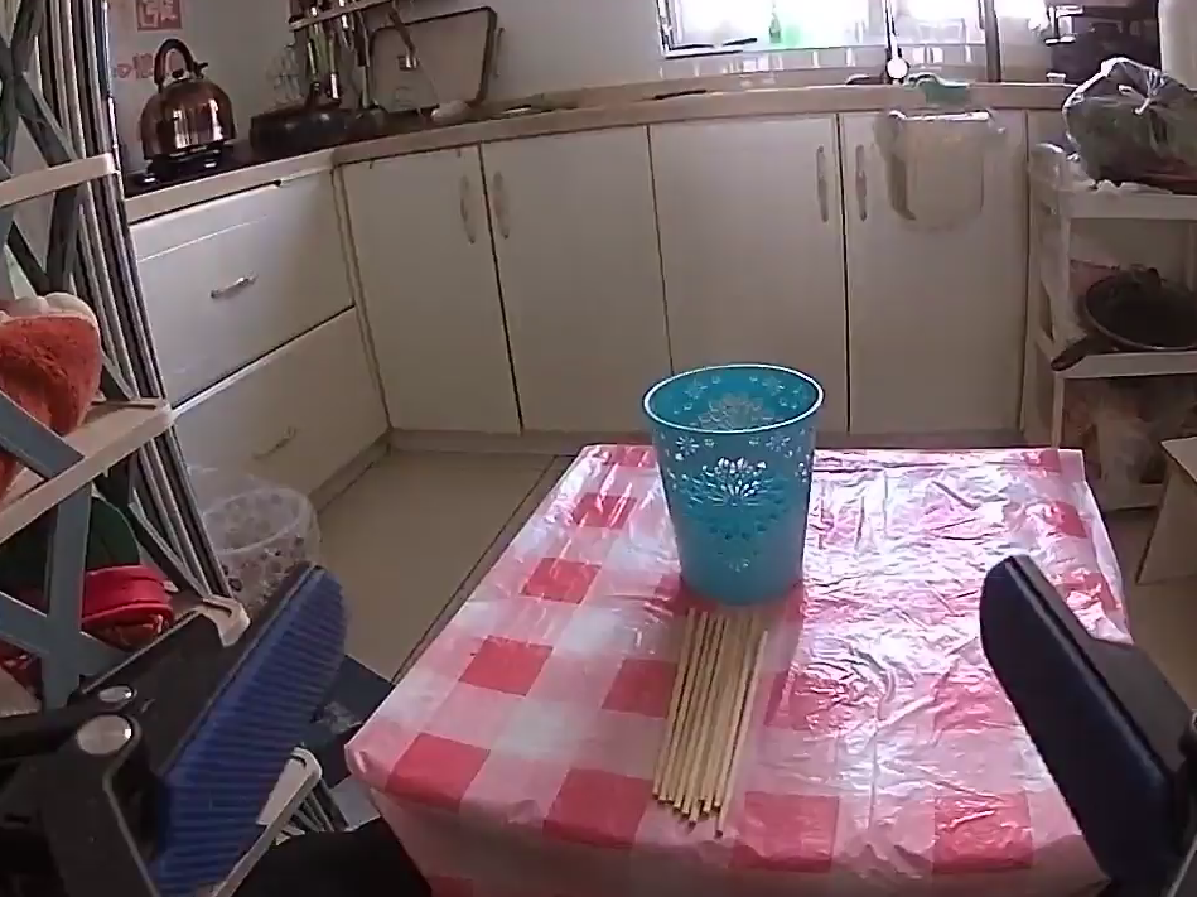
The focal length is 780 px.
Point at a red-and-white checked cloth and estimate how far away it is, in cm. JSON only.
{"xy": [897, 849], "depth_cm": 33.4}
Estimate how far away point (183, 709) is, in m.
0.07
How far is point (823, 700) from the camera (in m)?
0.46
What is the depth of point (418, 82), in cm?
193.5
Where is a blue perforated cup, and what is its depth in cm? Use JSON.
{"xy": [722, 462], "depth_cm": 52.6}
